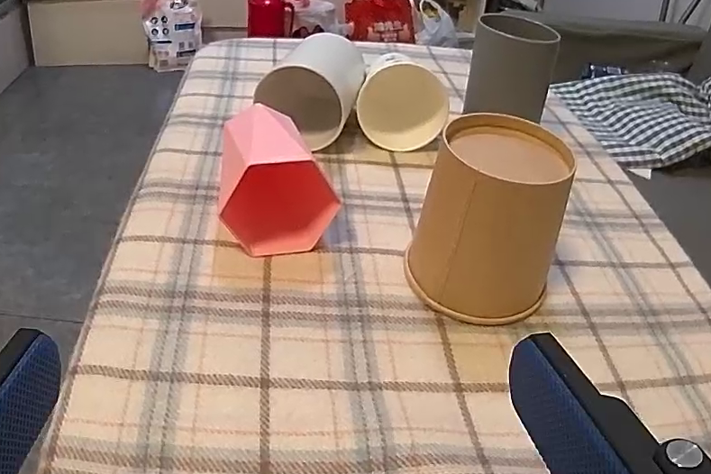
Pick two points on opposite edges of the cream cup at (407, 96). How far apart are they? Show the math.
Real size ≈ 7.5 cm
Opposite edges: (381, 149), (423, 65)
Size in the image = √((423 − 381)² + (149 − 65)²) = 94 px
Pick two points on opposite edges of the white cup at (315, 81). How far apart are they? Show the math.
Real size ≈ 6.7 cm
Opposite edges: (285, 55), (352, 113)
Size in the image = √((352 − 285)² + (113 − 55)²) = 89 px
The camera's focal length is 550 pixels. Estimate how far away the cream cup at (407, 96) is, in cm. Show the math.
Distance = focal length × real size / size in the image = 550 × 7.5 / 94 = 43.9 cm
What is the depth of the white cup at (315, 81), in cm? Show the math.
Distance = focal length × real size / size in the image = 550 × 6.7 / 89 = 41.4 cm
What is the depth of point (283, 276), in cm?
31.2
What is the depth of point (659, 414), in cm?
21.8
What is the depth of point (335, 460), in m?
0.211
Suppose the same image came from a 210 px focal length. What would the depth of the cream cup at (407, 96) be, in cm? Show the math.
Distance = focal length × real size / size in the image = 210 × 7.5 / 94 = 16.8 cm
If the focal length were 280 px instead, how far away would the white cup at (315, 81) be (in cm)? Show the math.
Distance = focal length × real size / size in the image = 280 × 6.7 / 89 = 21.1 cm
